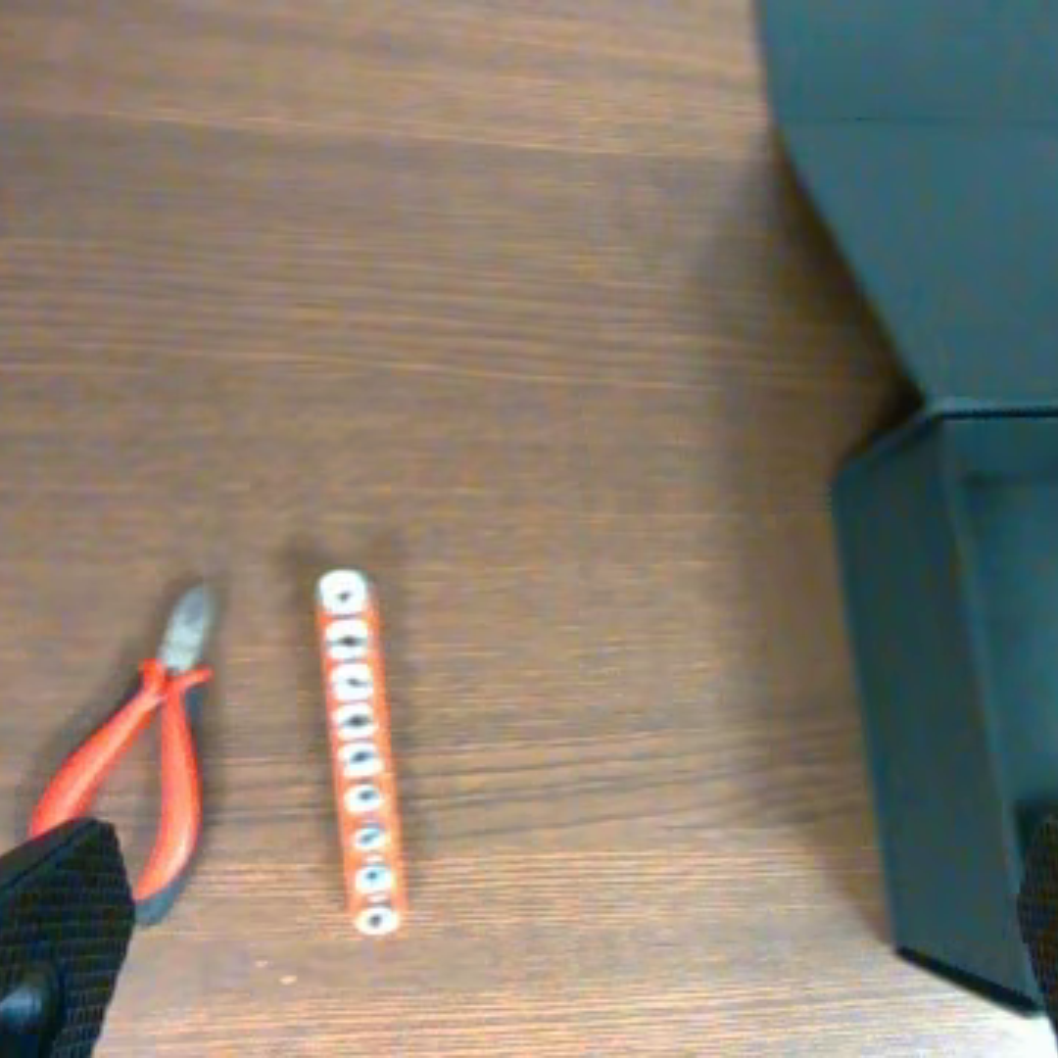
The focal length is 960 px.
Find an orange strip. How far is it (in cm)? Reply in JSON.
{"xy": [348, 601], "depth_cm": 32.3}
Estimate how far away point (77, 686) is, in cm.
32.5
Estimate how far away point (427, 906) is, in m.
0.33
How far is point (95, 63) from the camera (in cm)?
37.7
